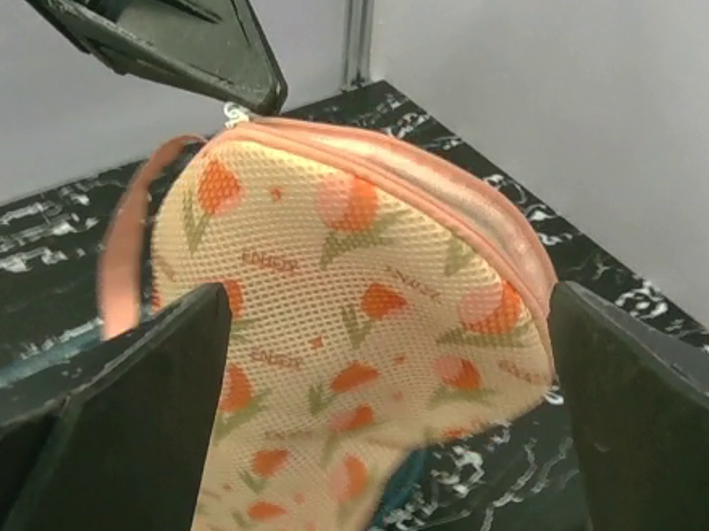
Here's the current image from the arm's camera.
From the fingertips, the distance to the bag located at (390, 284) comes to 8.5 centimetres.
